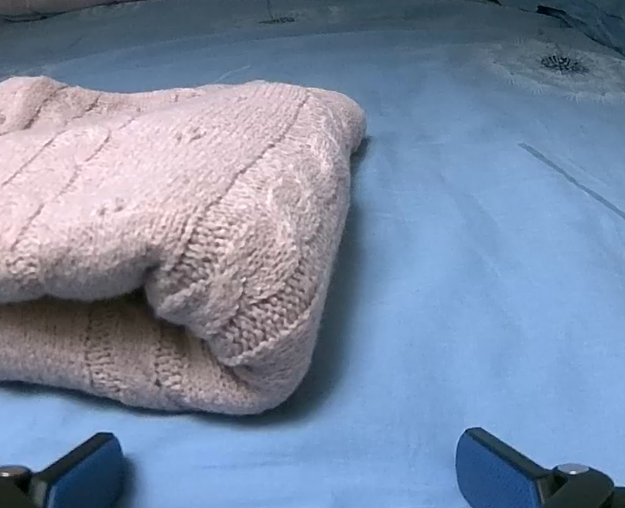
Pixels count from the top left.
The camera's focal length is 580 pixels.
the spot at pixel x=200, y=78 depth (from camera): 46.5 centimeters
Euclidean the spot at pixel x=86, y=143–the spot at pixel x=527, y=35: 59.4 centimeters
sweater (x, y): x=94, y=228
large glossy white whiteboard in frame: no
